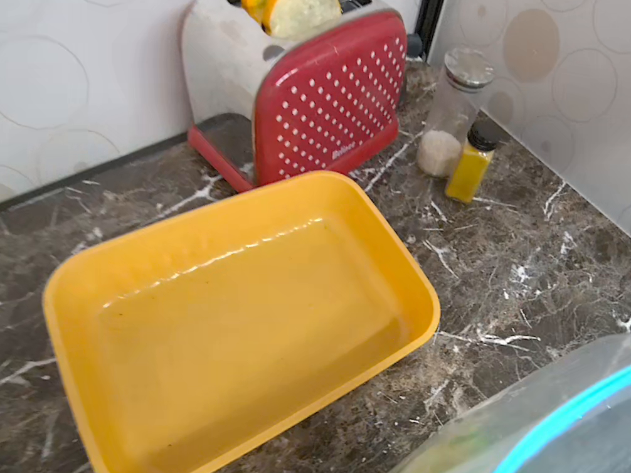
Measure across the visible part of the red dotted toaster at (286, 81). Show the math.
Physical size ≈ 27.8 cm
Opposite edges: (189, 97), (404, 63)
Apparent size = √((404 - 189)² + (97 - 63)²) = 218 px
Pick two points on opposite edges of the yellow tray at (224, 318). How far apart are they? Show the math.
Physical size ≈ 35.6 cm
Opposite edges: (70, 404), (388, 225)
Apparent size = √((388 - 70)² + (404 - 225)²) = 365 px
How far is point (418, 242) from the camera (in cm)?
59.2
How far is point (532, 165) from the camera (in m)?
0.709
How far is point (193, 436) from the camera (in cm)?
41.9
